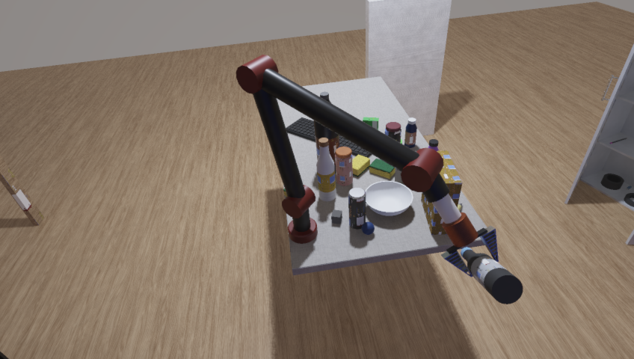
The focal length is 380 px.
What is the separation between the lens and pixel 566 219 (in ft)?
7.198

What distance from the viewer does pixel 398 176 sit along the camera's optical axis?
1344mm

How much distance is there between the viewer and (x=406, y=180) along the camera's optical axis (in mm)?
826

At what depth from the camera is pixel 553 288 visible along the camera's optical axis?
6.040 ft

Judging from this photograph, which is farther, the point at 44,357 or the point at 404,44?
the point at 404,44

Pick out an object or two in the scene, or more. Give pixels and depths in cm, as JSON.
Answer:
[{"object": "can", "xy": [356, 208], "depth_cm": 112.7}, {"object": "sponge", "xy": [360, 164], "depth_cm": 140.0}, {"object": "block", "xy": [336, 217], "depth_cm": 119.6}, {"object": "bowl", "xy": [388, 197], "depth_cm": 128.8}]

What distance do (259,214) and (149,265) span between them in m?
0.703

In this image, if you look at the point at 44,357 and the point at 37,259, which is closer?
the point at 44,357

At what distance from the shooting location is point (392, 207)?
4.100 ft

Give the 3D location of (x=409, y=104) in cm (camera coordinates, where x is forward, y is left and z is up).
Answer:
(283.3, -69.7, 56.7)

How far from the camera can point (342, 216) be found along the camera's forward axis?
1229 mm

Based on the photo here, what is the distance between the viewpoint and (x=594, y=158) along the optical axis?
237.9cm

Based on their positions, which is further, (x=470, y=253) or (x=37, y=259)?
(x=37, y=259)

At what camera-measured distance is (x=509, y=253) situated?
2.027 m

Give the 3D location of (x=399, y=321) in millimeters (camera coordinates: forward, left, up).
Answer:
(1761, -388, -668)

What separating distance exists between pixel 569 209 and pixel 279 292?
1.790 metres

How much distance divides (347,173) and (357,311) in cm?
83.3

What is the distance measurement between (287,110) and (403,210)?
925mm
